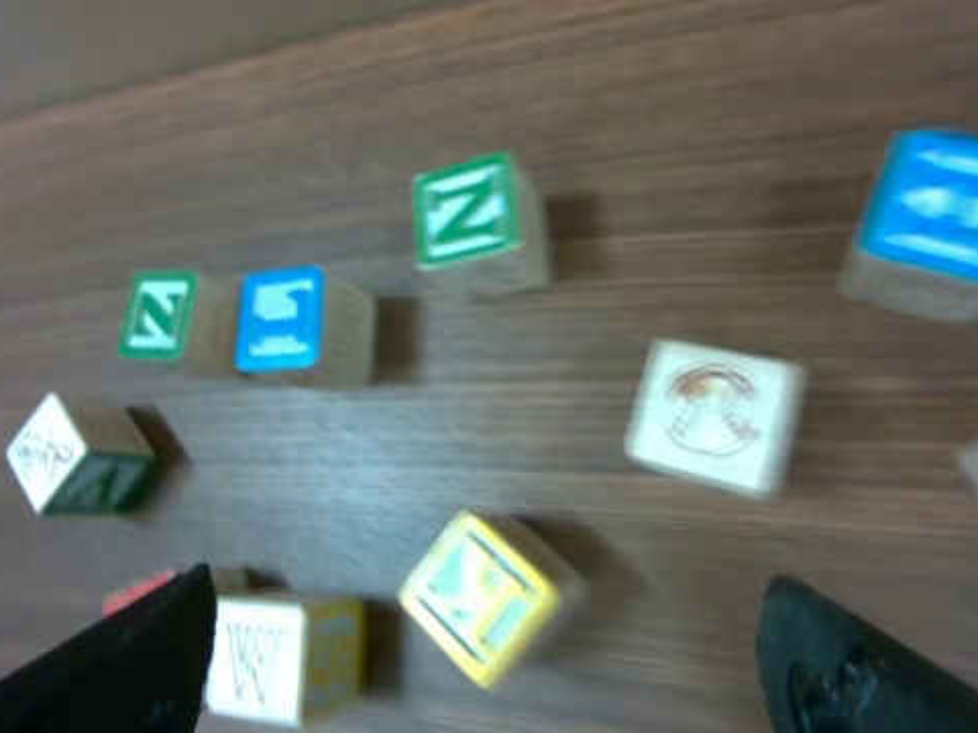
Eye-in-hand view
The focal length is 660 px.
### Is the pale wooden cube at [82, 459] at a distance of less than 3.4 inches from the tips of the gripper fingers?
nope

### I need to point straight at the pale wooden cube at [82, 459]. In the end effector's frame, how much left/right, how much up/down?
left 5.3 inches, down 1.9 inches

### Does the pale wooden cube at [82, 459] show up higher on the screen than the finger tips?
yep

